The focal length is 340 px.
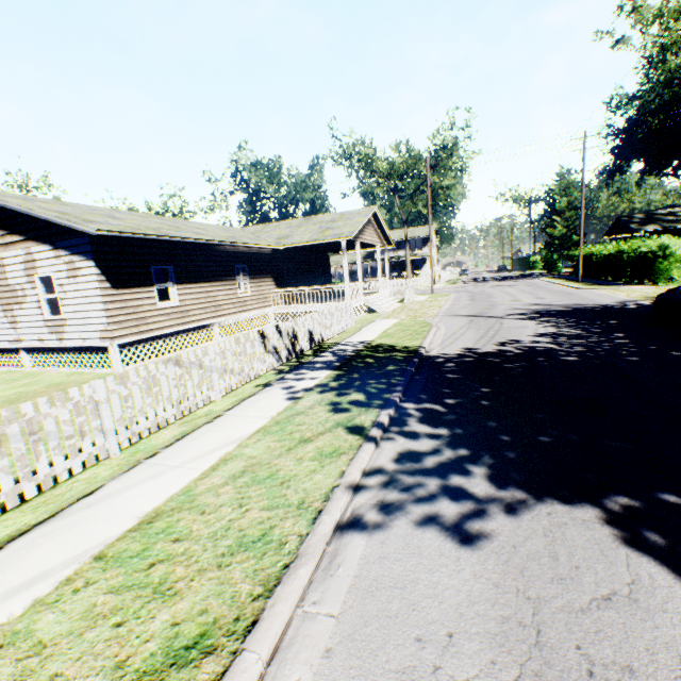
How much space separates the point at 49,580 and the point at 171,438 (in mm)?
2751

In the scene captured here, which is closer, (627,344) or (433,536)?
(433,536)

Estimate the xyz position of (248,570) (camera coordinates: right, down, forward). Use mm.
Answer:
(-804, 2013, 2975)

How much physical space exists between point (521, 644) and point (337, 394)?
5.15 m

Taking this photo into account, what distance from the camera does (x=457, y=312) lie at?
18625 millimetres

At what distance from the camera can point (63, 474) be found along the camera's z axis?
483 cm

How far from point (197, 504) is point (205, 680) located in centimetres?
197

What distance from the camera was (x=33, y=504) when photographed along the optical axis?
14.5ft

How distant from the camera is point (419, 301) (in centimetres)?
2619

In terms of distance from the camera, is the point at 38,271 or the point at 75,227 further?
the point at 38,271

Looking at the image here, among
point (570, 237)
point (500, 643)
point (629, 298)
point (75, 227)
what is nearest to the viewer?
point (500, 643)

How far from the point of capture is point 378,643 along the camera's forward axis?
94.7 inches

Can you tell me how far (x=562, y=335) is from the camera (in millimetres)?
11031

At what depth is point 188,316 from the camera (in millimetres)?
14500

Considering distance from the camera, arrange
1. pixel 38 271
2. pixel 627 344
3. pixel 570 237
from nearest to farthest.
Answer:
pixel 627 344, pixel 38 271, pixel 570 237

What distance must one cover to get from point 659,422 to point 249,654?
19.8 feet

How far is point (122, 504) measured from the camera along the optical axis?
4090 millimetres

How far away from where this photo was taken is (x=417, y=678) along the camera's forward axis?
2.18 meters

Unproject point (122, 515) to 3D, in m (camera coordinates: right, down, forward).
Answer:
(-2.49, 2.00, 3.89)

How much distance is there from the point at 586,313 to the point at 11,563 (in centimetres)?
1816

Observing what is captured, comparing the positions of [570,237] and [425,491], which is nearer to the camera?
[425,491]

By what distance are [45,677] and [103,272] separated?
1151 centimetres

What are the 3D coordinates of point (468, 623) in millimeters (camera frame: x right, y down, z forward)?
(935, 2060, 2482)
